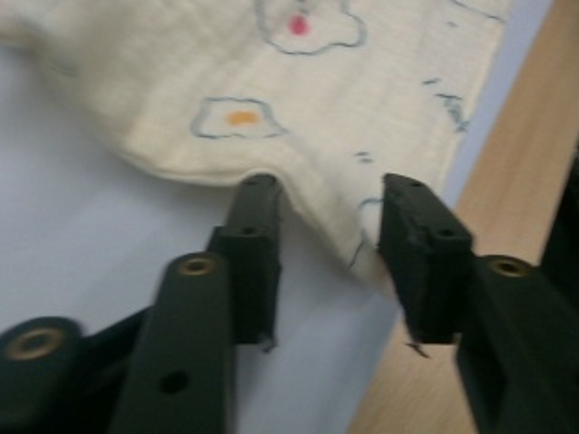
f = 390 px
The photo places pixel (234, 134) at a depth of 119 millimeters.
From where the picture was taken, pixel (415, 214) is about 84 millimeters away.
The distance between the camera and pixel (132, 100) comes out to 115 millimeters.
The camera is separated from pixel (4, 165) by 116 millimeters.
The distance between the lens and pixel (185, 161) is 108 millimeters.
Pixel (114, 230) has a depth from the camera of 118 millimeters.
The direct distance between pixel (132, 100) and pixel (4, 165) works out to 42 millimeters.
